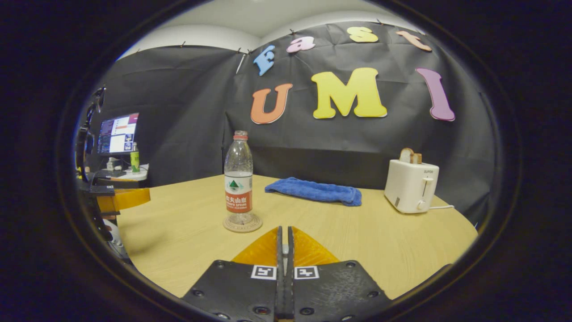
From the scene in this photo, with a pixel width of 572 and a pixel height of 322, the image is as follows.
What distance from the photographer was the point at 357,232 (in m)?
0.250

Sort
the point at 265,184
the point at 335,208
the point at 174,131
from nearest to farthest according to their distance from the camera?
the point at 335,208 < the point at 265,184 < the point at 174,131

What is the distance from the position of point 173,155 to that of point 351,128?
1.079 meters

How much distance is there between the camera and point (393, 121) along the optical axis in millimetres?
433

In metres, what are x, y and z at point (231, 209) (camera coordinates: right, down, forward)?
(-0.115, 0.105, 0.260)

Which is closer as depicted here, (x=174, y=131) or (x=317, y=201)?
(x=317, y=201)

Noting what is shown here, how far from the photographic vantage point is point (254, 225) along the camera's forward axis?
0.275 m

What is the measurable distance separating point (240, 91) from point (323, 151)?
0.826 m

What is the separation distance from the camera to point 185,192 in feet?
1.435

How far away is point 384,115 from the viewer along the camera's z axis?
0.457 metres

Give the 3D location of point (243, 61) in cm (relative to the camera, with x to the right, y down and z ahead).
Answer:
(-41.6, -109.6, 94.7)

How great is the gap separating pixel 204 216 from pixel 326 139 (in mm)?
586

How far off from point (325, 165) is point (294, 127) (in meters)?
0.271

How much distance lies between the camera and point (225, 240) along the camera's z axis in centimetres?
21.2

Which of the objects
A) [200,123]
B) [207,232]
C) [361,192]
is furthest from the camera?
[200,123]

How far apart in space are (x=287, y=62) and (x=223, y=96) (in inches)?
23.12

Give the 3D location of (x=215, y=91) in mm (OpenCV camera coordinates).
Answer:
(-587, -677, 894)

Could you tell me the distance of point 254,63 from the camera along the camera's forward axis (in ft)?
2.896

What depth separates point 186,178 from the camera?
31.22 inches

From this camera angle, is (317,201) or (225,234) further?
(317,201)

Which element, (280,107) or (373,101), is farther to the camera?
(280,107)

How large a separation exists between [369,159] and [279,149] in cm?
45.7

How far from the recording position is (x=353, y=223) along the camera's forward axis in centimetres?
29.2
